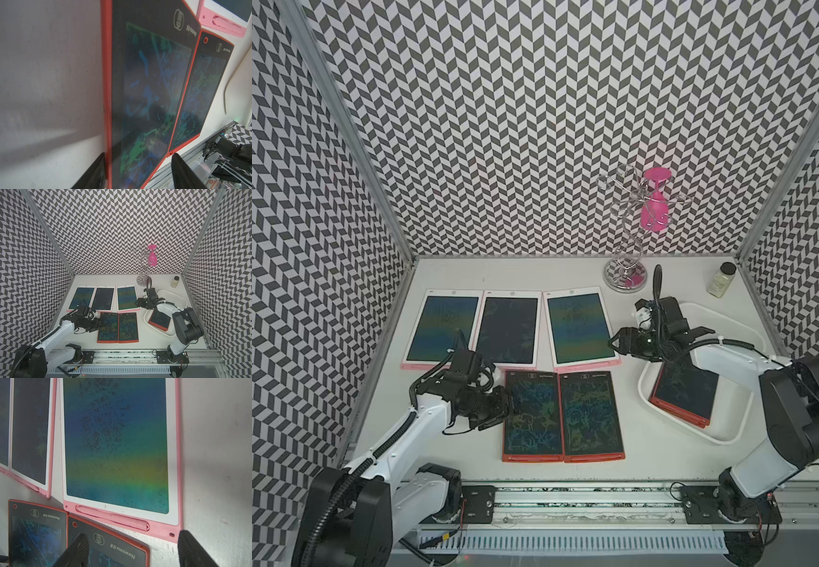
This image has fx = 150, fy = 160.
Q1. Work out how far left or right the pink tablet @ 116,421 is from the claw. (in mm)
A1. 3mm to the left.

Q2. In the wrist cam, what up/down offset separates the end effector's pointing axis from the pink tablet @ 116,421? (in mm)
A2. Target offset 40mm up.

